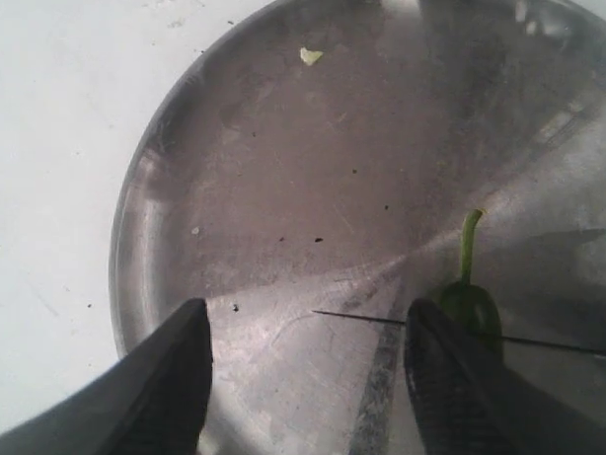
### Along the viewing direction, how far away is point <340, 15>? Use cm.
23.6 centimetres

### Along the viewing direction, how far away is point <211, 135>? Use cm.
22.8 centimetres

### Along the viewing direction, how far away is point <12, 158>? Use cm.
25.8 centimetres

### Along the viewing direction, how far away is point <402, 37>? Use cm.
23.0 centimetres

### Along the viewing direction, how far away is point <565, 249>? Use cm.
20.6 centimetres

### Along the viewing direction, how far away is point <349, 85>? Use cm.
22.7 centimetres

